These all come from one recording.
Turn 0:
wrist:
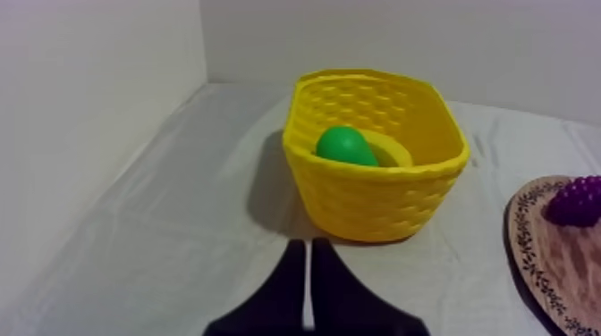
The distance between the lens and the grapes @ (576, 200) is 34.4 cm.
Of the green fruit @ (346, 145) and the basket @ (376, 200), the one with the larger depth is the green fruit.
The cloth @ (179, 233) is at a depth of 38.4 cm.
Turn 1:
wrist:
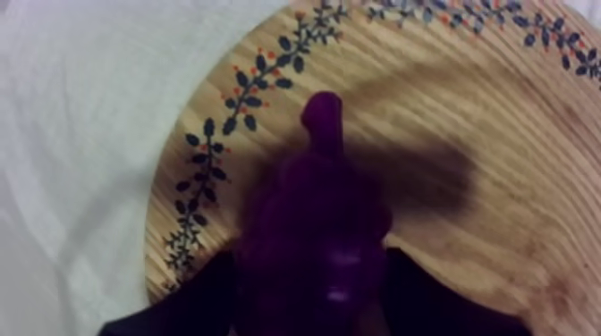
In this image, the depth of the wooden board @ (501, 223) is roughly 15.2 cm.
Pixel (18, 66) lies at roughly 20.5 cm from the camera.
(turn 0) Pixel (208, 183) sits 45.5 cm from the camera.
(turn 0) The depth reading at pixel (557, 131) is 54.8 cm.
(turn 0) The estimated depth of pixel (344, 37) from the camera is 63.5 cm.
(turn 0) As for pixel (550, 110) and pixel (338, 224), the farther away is pixel (550, 110).
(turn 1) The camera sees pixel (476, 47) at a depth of 14.4 cm.
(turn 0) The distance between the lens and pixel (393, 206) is 31.8 cm.
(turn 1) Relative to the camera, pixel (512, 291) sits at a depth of 15.3 cm.
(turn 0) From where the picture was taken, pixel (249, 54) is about 68.8 cm away.
